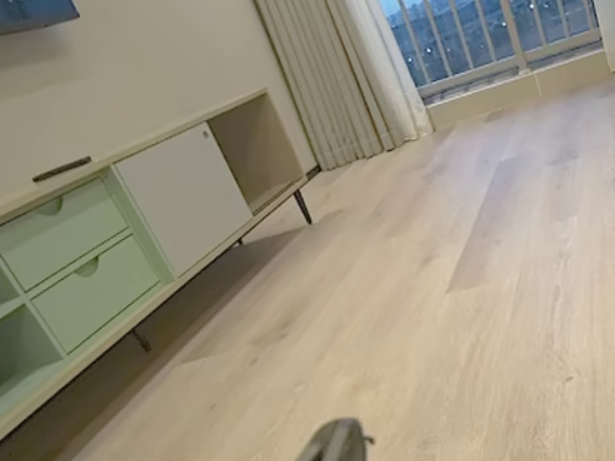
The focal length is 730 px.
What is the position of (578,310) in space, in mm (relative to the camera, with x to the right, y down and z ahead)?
(491, 143, 1287)

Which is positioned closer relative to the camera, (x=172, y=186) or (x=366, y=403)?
(x=366, y=403)

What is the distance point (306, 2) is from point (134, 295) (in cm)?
226.9

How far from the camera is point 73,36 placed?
2.61m

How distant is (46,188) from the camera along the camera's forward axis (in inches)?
68.89

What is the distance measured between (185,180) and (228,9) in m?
1.67

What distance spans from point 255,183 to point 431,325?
1.34m

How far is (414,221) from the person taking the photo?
7.614 ft

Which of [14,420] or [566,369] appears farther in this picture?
[14,420]

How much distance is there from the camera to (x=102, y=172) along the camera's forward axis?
194.9 cm

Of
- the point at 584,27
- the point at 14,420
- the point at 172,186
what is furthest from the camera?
the point at 584,27

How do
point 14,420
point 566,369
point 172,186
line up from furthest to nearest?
point 172,186 → point 14,420 → point 566,369

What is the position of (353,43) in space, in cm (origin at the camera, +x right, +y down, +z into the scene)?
(23.6, -89.6, 375.1)

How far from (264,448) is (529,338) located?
0.51 metres

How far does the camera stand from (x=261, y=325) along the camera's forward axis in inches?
77.59

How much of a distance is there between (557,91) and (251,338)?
2343mm

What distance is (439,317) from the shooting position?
153.9cm

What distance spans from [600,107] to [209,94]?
156.9 centimetres

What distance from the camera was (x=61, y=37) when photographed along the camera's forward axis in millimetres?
2555

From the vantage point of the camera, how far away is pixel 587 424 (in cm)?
95.5

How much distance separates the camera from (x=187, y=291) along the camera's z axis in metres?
2.62

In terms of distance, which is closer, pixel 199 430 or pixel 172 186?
pixel 199 430

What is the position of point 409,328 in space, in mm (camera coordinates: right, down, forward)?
(211, 205, 1548)
